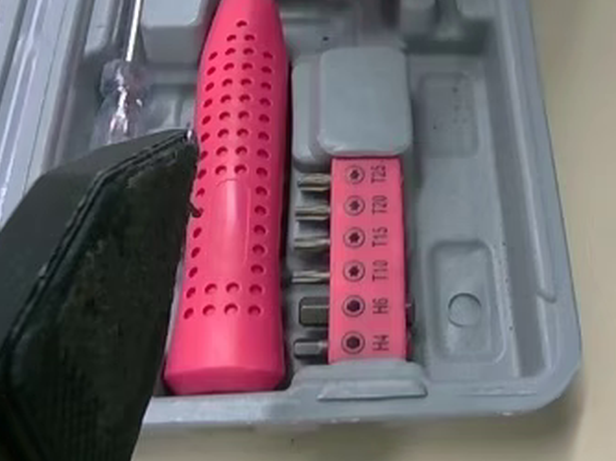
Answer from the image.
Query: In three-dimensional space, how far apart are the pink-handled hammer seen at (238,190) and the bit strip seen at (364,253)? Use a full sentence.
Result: Measured point to point, the pink-handled hammer seen at (238,190) and the bit strip seen at (364,253) are 0.030 metres apart.
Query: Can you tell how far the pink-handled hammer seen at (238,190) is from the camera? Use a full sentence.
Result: The pink-handled hammer seen at (238,190) is at a depth of 0.159 metres.
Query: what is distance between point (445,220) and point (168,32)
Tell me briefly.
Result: The Euclidean distance from point (445,220) to point (168,32) measures 0.084 metres.
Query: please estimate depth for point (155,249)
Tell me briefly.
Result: The camera sees point (155,249) at a depth of 0.087 metres.
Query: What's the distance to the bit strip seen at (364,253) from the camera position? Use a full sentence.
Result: The distance between the lens and the bit strip seen at (364,253) is 0.155 metres.
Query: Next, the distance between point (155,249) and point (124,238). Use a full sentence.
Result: Measured point to point, point (155,249) and point (124,238) are 0.010 metres apart.
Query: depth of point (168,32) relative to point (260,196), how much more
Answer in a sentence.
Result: The distance from the camera to point (168,32) minus the distance to point (260,196) comes out to 0.025 metres.
